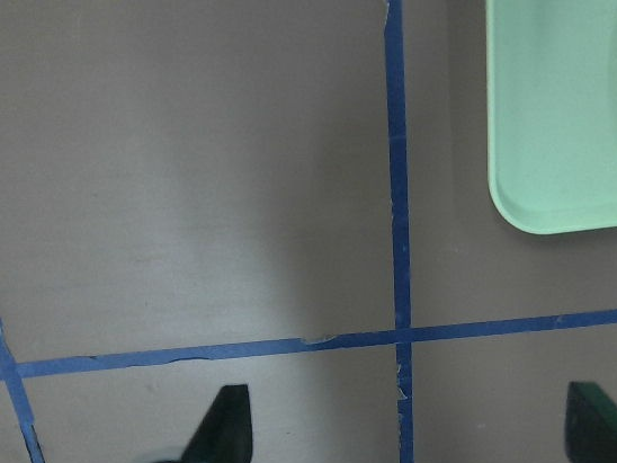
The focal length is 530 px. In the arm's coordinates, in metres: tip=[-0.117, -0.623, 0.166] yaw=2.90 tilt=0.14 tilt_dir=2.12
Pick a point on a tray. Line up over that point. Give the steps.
Tray: pixel (604, 96)
Spot straight below the gripper: (367, 253)
Error right in the picture ≈ 0.133 m
Error up in the picture ≈ 0.087 m
Picture right, in the arm's axes = (cos(yaw), sin(yaw)) = (cos(2.90), sin(2.90)) = (-0.971, 0.239)
Picture up, in the arm's axes = (-sin(yaw), cos(yaw)) = (-0.239, -0.971)
Move = error right × picture right + error up × picture up = 0.133 × (-0.971, 0.239) + 0.087 × (-0.239, -0.971) = (-0.150, -0.053) m
Goal = tip + move = (-0.117, -0.623) + (-0.150, -0.053) = (-0.267, -0.676) m
Length of the move = √((-0.150)² + (-0.053)²) = 0.159 m
Lined up to begin with (within 0.02 m)? 0.159 ≥ 0.02, so no
